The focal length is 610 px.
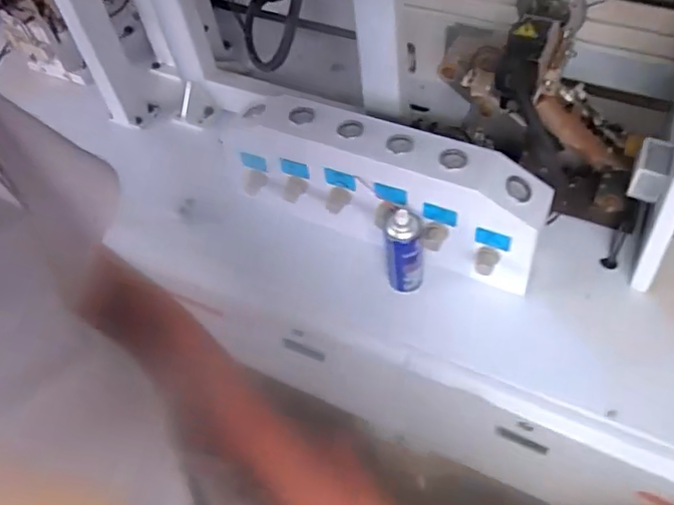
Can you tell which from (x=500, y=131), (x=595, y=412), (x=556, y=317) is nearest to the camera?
(x=595, y=412)

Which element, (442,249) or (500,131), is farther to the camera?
(500,131)

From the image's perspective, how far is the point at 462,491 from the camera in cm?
133.9

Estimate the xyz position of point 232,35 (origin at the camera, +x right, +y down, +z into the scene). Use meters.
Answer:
(-0.306, -0.643, 1.787)

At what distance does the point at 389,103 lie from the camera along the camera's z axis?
116.9 cm

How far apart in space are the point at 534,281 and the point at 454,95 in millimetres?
530

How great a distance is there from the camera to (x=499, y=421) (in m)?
1.09

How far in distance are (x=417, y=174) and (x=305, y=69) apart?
680 millimetres

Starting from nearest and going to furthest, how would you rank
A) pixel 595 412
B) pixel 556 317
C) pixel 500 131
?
pixel 595 412 → pixel 556 317 → pixel 500 131

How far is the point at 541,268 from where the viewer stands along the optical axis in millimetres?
1107

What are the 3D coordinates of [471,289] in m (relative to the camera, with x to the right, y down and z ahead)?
(0.246, 0.064, 1.101)

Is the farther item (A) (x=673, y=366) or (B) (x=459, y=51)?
(B) (x=459, y=51)

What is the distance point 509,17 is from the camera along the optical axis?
1.20m

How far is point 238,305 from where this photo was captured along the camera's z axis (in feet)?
4.05

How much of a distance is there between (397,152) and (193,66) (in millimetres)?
657

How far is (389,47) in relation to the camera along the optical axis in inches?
43.12

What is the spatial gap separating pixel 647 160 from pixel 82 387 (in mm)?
963

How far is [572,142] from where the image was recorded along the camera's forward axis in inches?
45.71

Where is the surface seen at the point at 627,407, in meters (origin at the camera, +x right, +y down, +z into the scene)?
(0.454, 0.240, 0.944)

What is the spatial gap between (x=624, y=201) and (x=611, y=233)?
0.07 meters

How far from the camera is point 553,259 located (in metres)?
1.12

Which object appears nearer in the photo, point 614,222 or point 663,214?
point 663,214

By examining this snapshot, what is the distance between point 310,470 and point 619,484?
66.9cm
